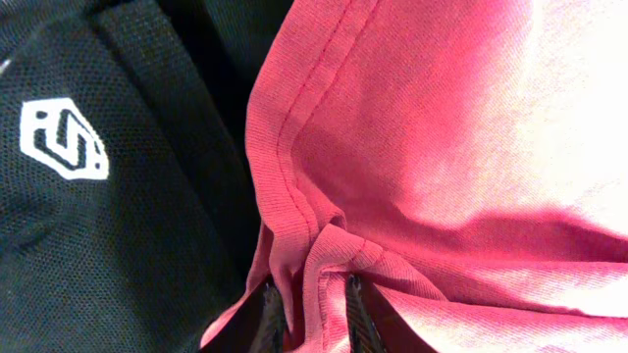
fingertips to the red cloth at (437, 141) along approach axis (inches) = 0.9
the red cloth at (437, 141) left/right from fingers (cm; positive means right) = 3.9
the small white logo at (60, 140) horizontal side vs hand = left
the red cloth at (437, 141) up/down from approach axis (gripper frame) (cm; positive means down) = -3.8
